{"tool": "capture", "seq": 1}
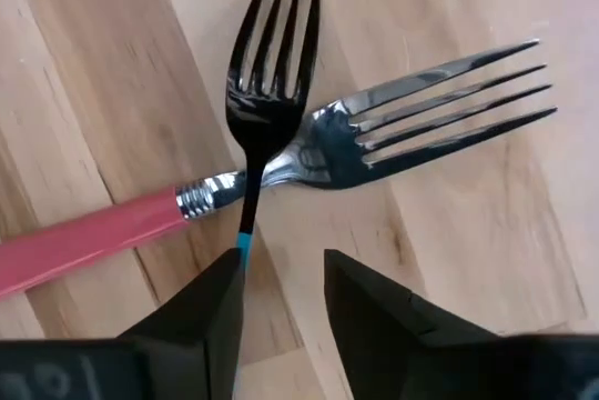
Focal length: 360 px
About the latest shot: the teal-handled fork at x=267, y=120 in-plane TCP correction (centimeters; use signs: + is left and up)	[0.7, 4.0]
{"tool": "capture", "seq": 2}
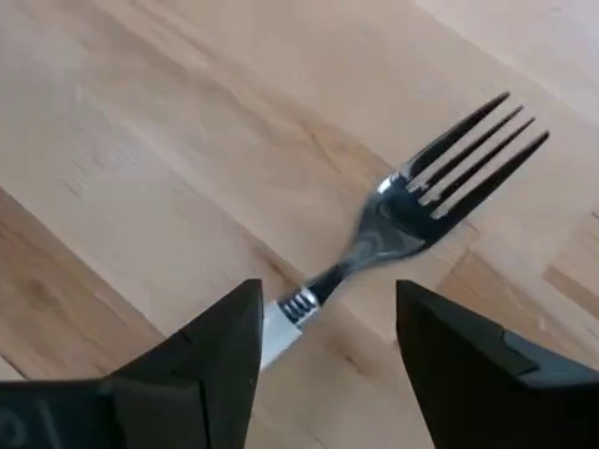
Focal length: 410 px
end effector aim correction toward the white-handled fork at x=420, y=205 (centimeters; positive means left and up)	[-2.8, 1.8]
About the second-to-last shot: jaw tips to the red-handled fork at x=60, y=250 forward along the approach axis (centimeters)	0.8
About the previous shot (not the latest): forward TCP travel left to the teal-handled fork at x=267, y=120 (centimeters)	1.6
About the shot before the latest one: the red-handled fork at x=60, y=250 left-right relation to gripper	left
